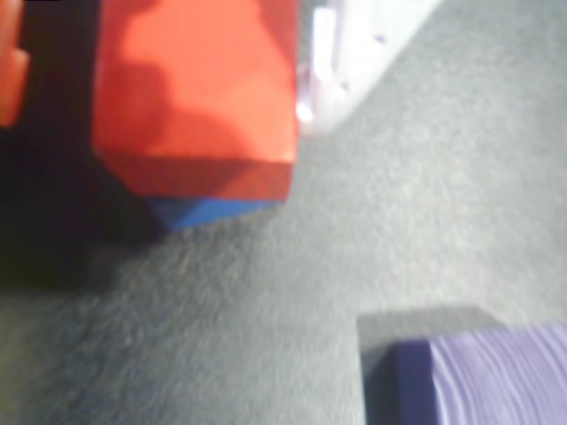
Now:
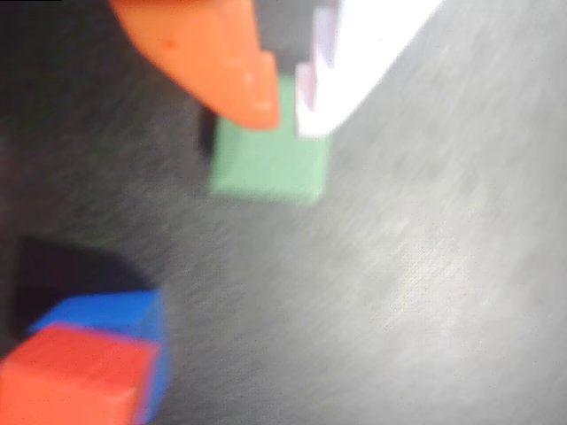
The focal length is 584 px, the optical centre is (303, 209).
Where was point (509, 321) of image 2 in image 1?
out of view
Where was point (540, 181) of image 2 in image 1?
out of view
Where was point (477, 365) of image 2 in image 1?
out of view
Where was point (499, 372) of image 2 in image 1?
out of view
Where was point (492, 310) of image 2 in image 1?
out of view
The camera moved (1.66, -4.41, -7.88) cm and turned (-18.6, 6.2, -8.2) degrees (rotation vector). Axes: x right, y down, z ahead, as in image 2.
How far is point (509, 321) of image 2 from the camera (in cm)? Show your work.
Match in image 1: out of view, so can't triangulate
Estimated depth ≈ 14.6 cm
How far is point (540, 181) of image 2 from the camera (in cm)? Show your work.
Match in image 1: out of view, so can't triangulate
Estimated depth ≈ 13.2 cm
